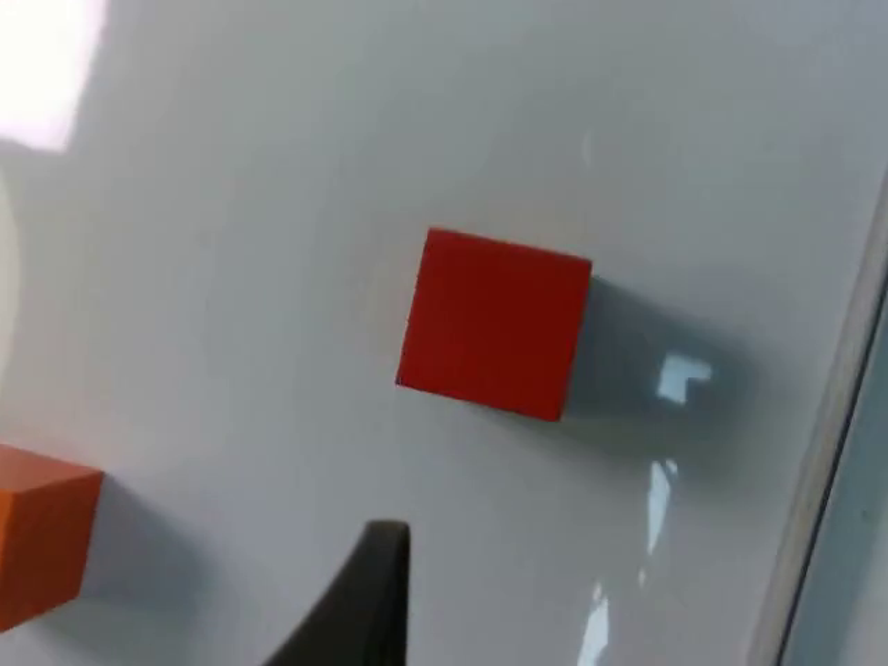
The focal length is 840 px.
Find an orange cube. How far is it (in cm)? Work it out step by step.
Location: (47, 493)
Edges: (51, 458), (51, 608)
Size in pixels = 608 - 458 = 150 px
Actual size ≈ 5.3 cm
Distance from the camera = focal length · actual size / size in pixels = 840 · 5.3 / 150 = 29.7 cm
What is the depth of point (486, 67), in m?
0.296
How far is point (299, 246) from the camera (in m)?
0.305
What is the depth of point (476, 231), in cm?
29.4
